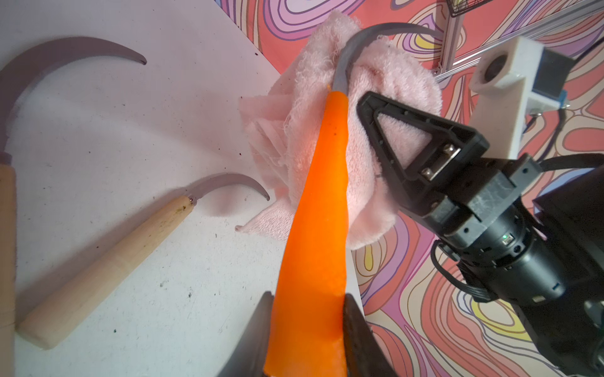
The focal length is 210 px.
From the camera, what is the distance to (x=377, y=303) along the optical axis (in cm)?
70.8

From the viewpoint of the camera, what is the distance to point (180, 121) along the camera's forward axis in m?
0.26

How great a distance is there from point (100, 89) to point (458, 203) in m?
0.30

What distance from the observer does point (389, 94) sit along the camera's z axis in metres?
0.15

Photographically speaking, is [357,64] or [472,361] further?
[472,361]

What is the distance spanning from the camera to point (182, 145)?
25.1cm

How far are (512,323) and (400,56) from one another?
75.3cm

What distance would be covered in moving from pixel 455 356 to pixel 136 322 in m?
0.79

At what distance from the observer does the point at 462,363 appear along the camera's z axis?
23.03 inches

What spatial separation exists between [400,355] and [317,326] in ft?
2.60

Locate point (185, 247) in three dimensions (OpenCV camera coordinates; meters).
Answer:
(-0.124, 0.062, 0.223)

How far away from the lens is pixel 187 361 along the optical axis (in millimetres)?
197

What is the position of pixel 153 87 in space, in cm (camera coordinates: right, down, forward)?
(-16.8, -10.3, 23.6)

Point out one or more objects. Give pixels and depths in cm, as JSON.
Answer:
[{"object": "pale pink fluffy rag", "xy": [375, 82], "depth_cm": 15.8}, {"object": "orange-handled small sickle", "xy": [320, 212], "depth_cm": 9.6}]

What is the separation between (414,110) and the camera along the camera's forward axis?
0.15 m

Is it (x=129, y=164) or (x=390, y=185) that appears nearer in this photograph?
(x=390, y=185)

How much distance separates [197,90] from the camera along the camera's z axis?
0.29m

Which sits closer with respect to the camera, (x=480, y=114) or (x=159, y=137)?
(x=480, y=114)
